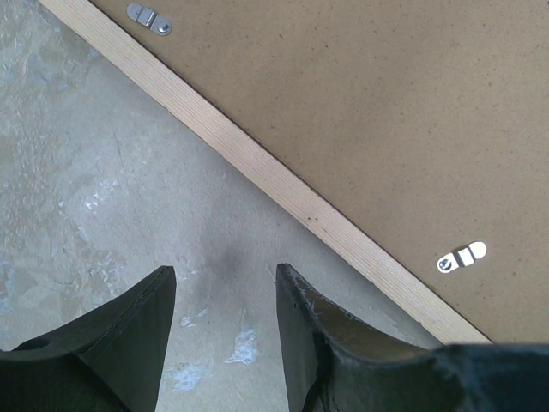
depth check: point column 134, row 344 beyond point column 364, row 126?
a: Yes b: No
Answer: b
How far into the scene is point column 13, row 306, counting from the camera?
a: 700 millimetres b: 96 millimetres c: 361 millimetres d: 186 millimetres
Answer: d
Could you estimate how far point column 534, row 302 is from the camera?
a: 88 millimetres b: 182 millimetres
Answer: b
Can you estimate how far point column 275, row 122 is from point column 227, row 323?
a: 46 millimetres b: 104 millimetres c: 31 millimetres d: 69 millimetres
Answer: b
Depth of point column 250, row 281 from the viewer?
a: 377 millimetres b: 1505 millimetres c: 188 millimetres d: 753 millimetres
Answer: c
